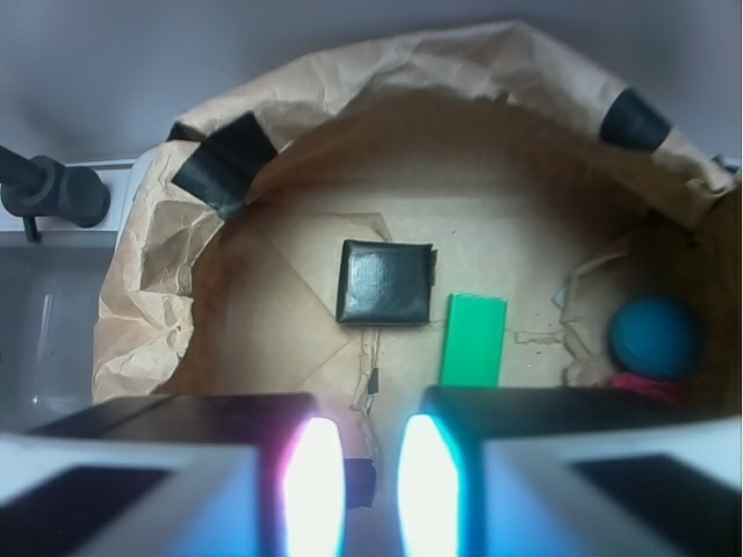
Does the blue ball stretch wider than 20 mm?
yes
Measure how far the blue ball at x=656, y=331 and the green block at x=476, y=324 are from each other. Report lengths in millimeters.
81
